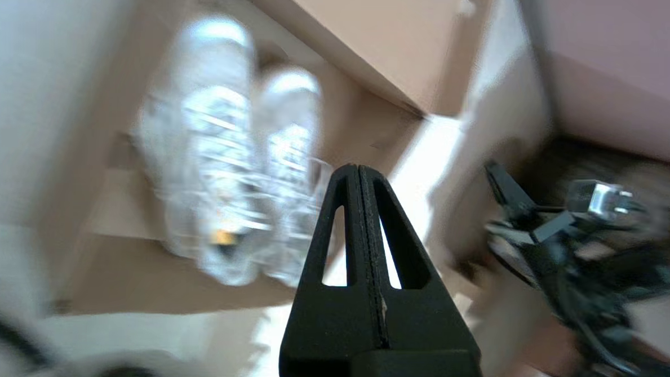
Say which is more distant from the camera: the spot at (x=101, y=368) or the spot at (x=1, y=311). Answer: the spot at (x=101, y=368)
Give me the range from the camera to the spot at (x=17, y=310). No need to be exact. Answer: about 38 centimetres
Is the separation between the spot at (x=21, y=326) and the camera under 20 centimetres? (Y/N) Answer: N
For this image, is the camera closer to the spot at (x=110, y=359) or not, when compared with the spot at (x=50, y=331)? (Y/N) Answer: N
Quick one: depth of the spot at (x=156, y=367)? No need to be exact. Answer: about 56 centimetres
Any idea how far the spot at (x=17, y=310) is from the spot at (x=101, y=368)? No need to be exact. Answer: about 16 centimetres
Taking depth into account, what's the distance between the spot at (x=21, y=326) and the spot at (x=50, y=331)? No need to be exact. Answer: about 3 centimetres
